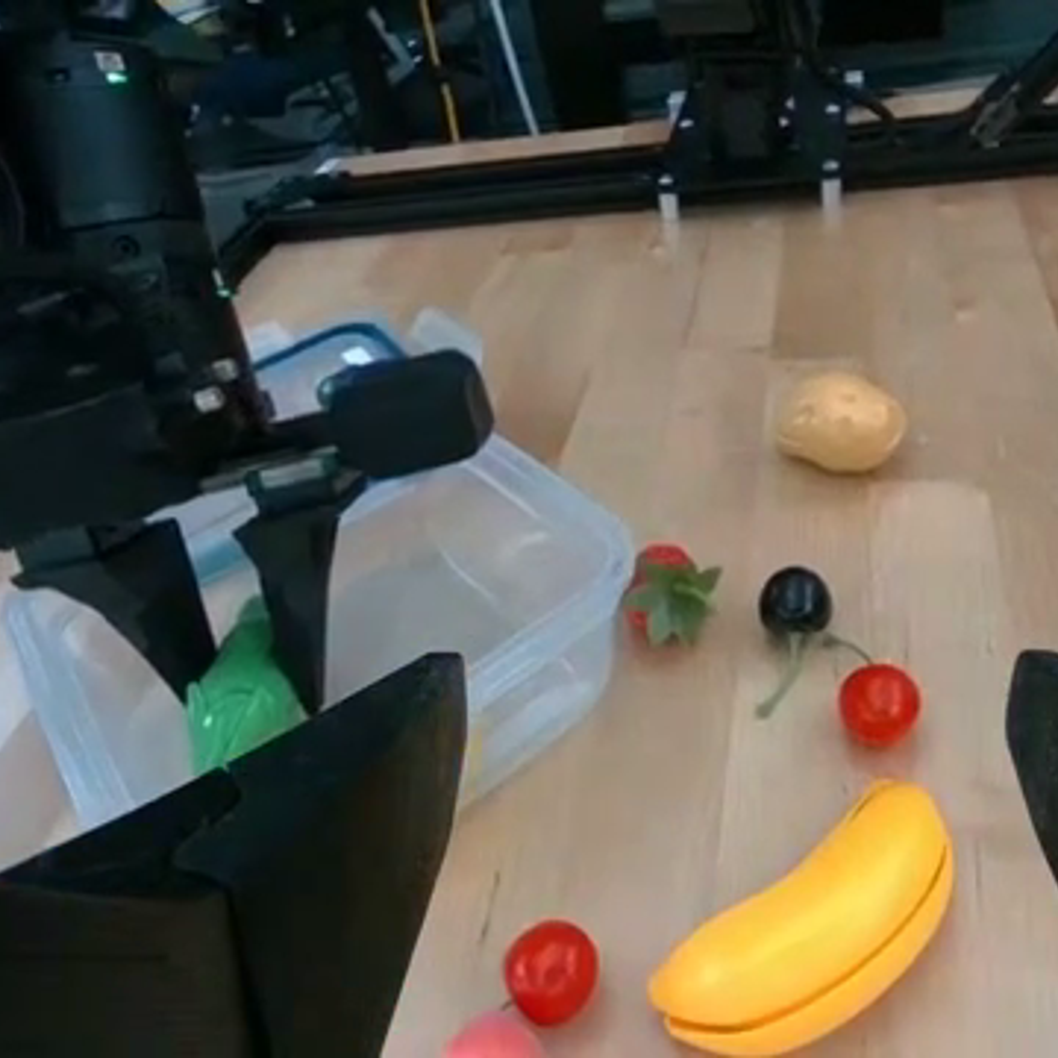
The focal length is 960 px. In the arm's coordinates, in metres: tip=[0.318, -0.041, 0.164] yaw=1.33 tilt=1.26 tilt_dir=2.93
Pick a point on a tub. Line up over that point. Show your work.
Tub: at (512, 574)
Going straight down, the gripper lands: below the image
Error right in the image ≈ -0.077 m
Error up in the image ≈ 0.222 m
Image right, in the arm's axes = (cos(yaw), sin(yaw)) = (cos(1.33), sin(1.33)) = (0.238, 0.971)
Image up, in the arm's axes = (-sin(yaw), cos(yaw)) = (-0.971, 0.238)
Move = error right · image right + error up · image up = -0.077 · (0.238, 0.971) + 0.222 · (-0.971, 0.238) = (-0.234, -0.022) m
Target = tip + move = (0.318, -0.041) + (-0.234, -0.022) = (0.084, -0.063) m
Length of the move = √((-0.234)² + (-0.022)²) = 0.235 m
Lined up before the move (within 0.02 m)? 0.235 ≥ 0.02, so no
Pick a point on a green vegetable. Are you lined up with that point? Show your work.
Green vegetable: at (242, 706)
Going straight down, the gripper lands: below the image
Error right in the image ≈ -0.142 m
Error up in the image ≈ 0.120 m
Image right, in the arm's axes = (cos(yaw), sin(yaw)) = (cos(1.33), sin(1.33)) = (0.238, 0.971)
Image up, in the arm's axes = (-sin(yaw), cos(yaw)) = (-0.971, 0.238)
Move = error right · image right + error up · image up = -0.142 · (0.238, 0.971) + 0.120 · (-0.971, 0.238) = (-0.150, -0.109) m
Target = tip + move = (0.318, -0.041) + (-0.150, -0.109) = (0.168, -0.150) m
Length of the move = √((-0.150)² + (-0.109)²) = 0.185 m
Lined up (within 0.02 m)? 0.185 ≥ 0.02, so no
